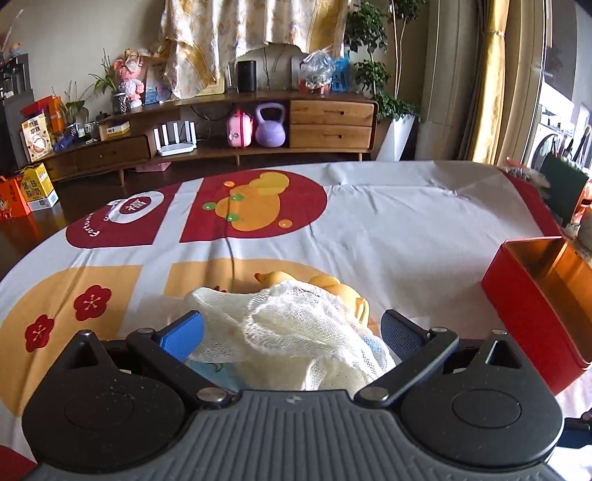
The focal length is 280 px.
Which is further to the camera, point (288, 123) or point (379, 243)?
point (288, 123)

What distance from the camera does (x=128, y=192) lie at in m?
1.463

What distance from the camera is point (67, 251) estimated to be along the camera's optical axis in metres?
0.317

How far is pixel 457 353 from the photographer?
2.99 inches

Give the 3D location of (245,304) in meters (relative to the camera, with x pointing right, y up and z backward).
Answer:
(-0.030, -0.037, -0.172)

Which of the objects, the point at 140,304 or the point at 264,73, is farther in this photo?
the point at 264,73

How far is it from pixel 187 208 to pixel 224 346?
0.987 ft

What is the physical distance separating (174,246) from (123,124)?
152.8 cm

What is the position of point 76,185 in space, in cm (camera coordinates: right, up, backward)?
(-159.3, 45.1, -154.1)

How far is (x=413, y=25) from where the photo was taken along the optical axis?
121.7 cm

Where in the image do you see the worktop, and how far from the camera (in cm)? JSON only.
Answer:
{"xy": [407, 229], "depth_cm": 37.1}

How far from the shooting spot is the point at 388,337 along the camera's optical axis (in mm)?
120

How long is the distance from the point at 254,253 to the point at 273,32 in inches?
62.17

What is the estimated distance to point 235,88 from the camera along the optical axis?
1536 mm

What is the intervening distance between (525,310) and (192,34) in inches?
72.15

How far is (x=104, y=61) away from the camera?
1.216m

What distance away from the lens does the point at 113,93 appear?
4.200 ft

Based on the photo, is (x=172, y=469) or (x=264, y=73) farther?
(x=264, y=73)
